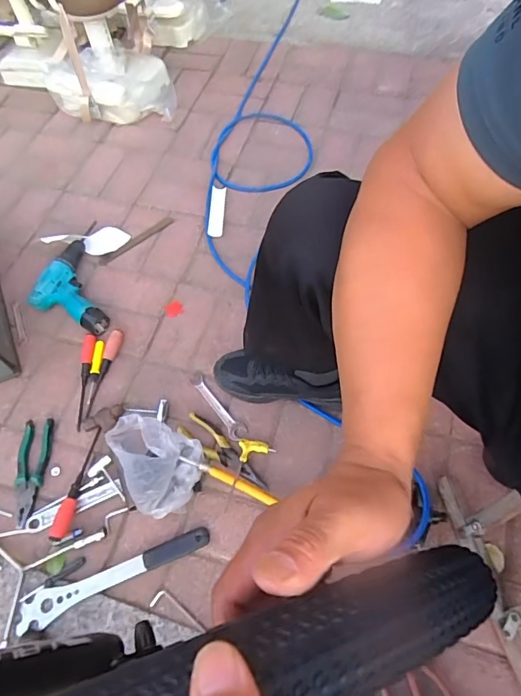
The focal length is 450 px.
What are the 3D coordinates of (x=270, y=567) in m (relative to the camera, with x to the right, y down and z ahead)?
(0.004, 0.102, 0.217)

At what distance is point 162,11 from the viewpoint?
1.315m

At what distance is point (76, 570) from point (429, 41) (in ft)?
5.540

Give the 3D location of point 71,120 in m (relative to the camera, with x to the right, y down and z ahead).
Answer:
(-0.540, -0.649, 1.274)

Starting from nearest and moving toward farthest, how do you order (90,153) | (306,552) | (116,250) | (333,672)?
(333,672)
(306,552)
(116,250)
(90,153)

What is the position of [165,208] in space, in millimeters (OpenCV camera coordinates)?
(-237, -347, 1118)

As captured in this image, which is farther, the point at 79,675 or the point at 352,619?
the point at 79,675

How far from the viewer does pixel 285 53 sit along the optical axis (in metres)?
1.388

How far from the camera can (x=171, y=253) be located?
41.59 inches

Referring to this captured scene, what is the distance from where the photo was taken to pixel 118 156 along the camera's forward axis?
122.8 cm

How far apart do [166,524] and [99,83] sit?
1.150 m

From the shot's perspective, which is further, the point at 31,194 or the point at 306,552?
the point at 31,194

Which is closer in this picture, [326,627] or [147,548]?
[326,627]

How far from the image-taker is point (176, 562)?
737mm

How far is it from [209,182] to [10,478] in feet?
2.630

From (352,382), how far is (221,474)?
0.519m

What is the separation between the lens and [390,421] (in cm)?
29.3

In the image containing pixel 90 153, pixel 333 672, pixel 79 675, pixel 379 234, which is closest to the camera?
pixel 333 672

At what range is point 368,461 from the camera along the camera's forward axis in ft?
0.931

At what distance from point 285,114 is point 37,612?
1.258 m

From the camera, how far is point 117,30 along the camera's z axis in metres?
1.529

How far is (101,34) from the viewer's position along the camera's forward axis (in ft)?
4.217

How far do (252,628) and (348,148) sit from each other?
1205mm
